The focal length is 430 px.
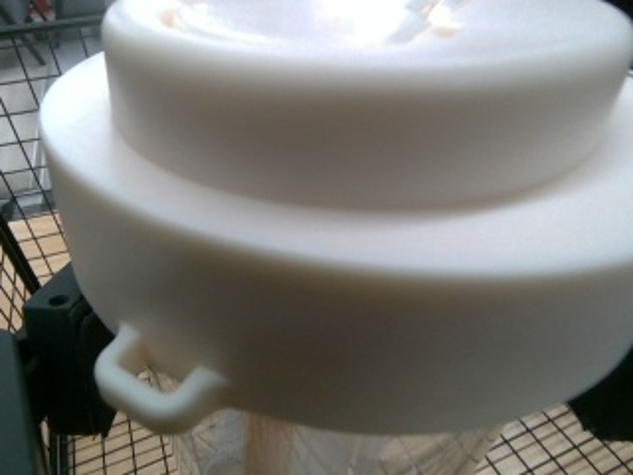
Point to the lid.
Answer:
(357, 198)

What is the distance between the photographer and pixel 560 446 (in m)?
0.207

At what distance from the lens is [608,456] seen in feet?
0.672

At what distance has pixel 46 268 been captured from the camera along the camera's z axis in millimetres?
284

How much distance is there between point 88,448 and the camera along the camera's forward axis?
19.2cm
